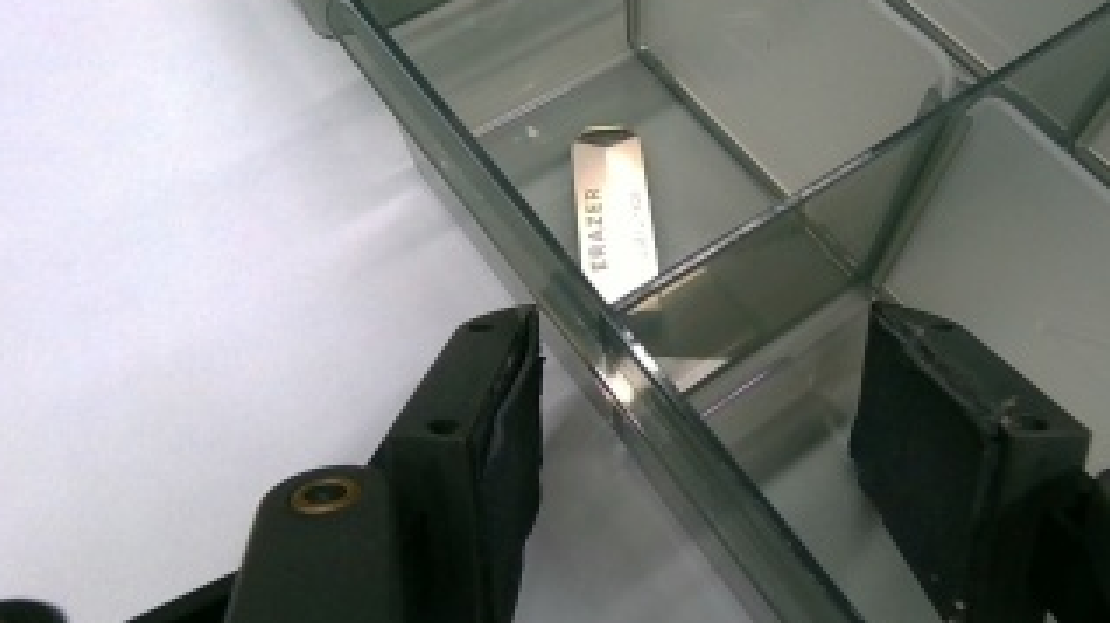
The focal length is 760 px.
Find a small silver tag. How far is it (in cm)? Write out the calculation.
Location: (614, 218)
Edge pixels: (579, 216), (649, 211)
Span in the image = √((649 - 579)² + (216 - 211)²) = 70 px
Real span ≈ 1.1 cm
Depth = focal length × real span / span in the image = 760 × 1.1 / 70 = 11.9 cm
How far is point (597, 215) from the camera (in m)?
0.120
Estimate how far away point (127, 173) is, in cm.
13.1
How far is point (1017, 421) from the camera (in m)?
0.064
